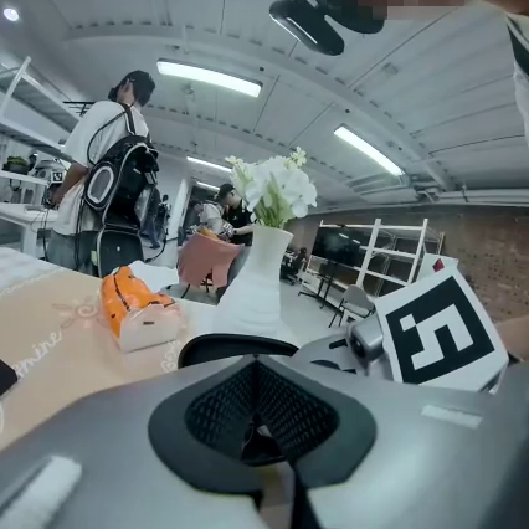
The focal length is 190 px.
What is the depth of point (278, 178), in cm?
19.8
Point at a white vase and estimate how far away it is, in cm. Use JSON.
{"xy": [250, 308], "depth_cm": 24.7}
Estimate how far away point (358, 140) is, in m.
1.980
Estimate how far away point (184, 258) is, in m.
2.103
